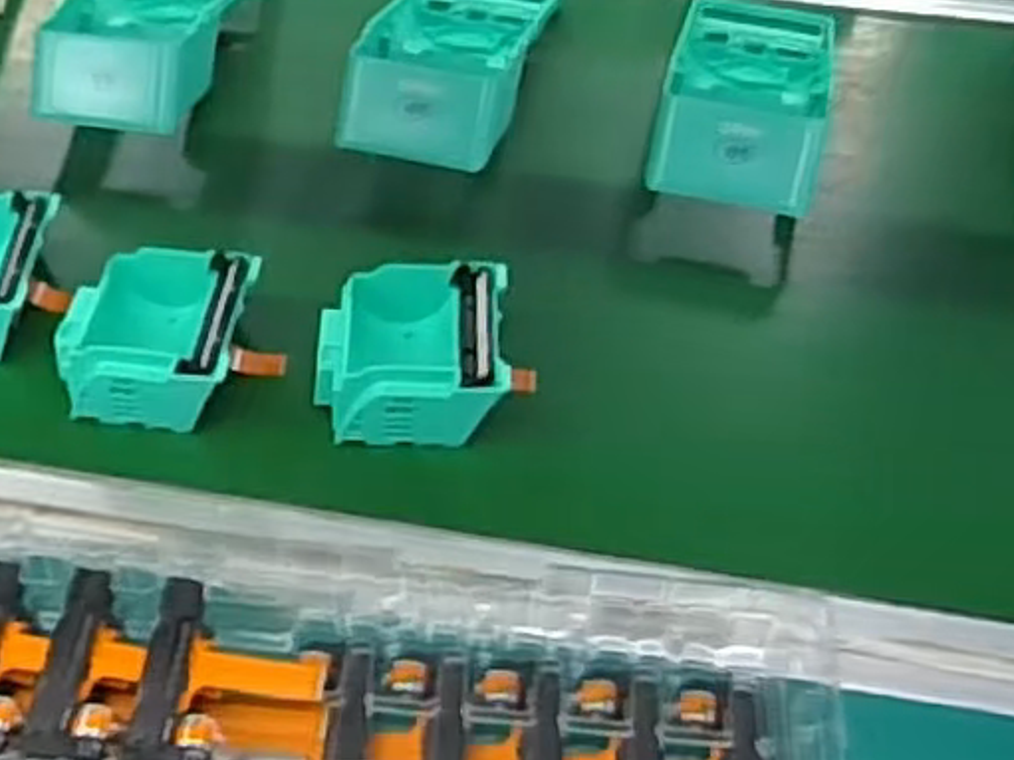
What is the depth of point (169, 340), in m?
0.53
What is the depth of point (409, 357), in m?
0.52
